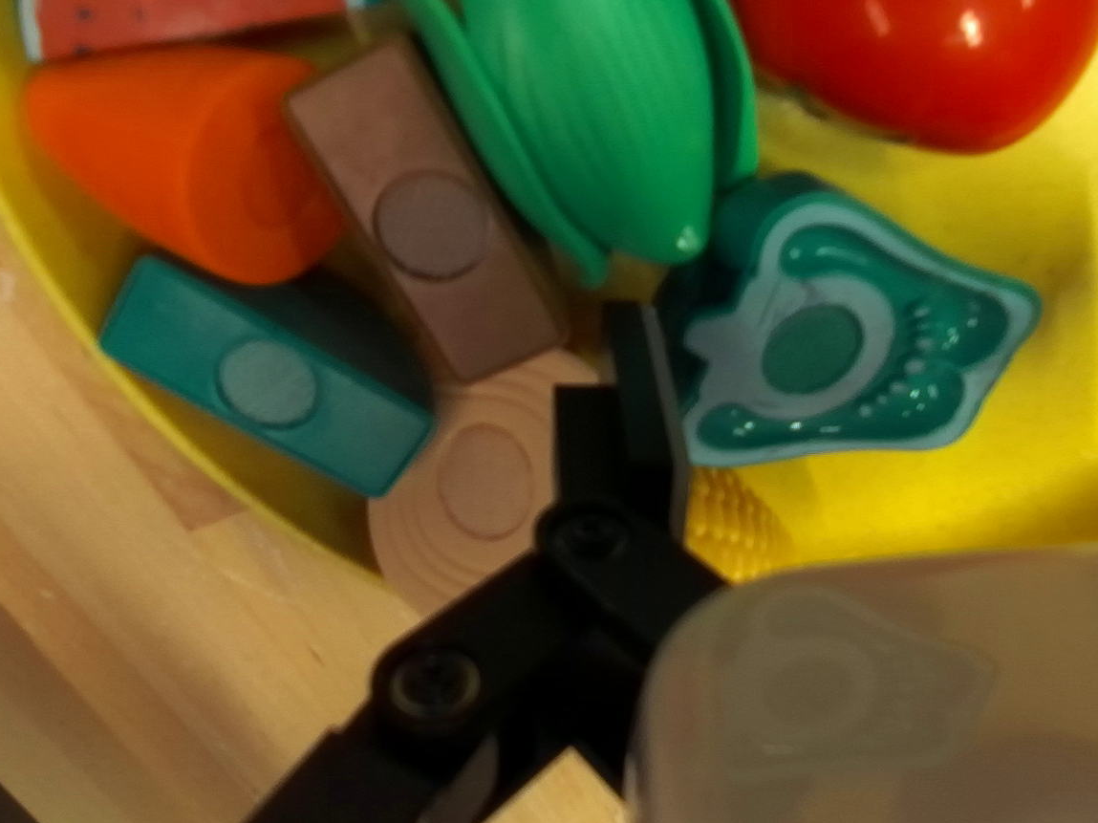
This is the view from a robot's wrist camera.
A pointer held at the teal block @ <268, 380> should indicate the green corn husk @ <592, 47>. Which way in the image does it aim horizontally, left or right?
right

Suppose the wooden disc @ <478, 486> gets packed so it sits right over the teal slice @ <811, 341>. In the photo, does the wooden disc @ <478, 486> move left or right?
right

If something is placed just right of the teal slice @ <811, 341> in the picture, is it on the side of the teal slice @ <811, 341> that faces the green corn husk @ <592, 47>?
no

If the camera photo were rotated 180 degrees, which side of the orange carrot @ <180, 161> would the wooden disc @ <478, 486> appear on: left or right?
left

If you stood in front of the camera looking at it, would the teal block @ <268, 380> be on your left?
no

